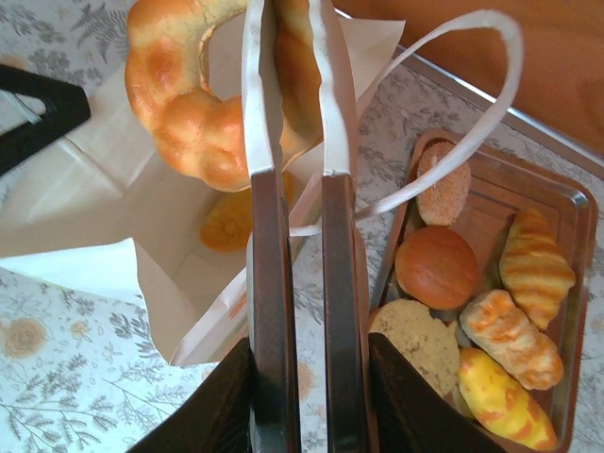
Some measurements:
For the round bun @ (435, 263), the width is 0.091 metres.
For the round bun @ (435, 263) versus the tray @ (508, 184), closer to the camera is the round bun.
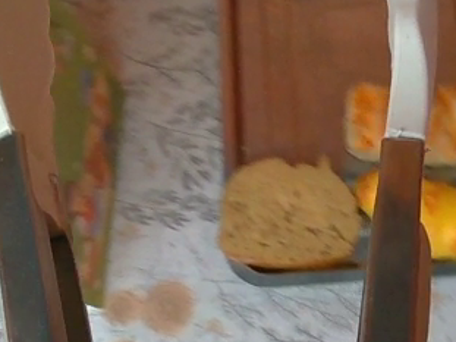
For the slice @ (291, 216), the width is 0.109 metres.
